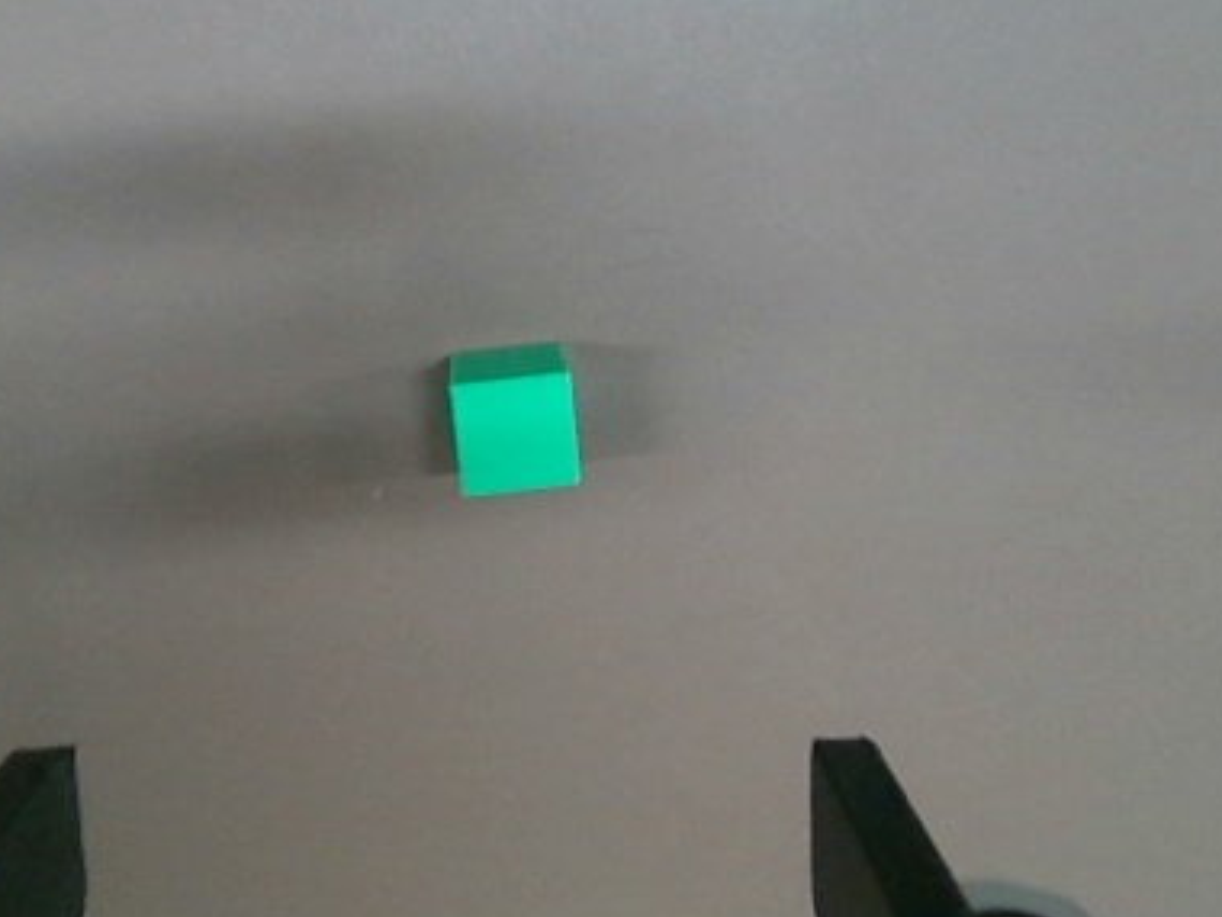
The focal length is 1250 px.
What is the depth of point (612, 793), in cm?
42.9
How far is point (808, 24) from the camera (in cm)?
36.9
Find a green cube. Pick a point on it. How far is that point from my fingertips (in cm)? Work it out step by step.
Where the fingertips would meet: pixel (447, 764), depth ≈ 16.4 cm
Green cube: pixel (516, 423), depth ≈ 36.6 cm
Ahead = object depth − fingertip depth = 36.6 − 16.4 = 20.2 cm
Right of the fingertips ≈ 0.7 cm
Down from the fingertips ≈ -2.7 cm
Distance = √(ahead² + right² + down²) = √(20.2² + 0.7² + (-2.7)²) = 20.4 cm
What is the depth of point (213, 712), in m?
0.417
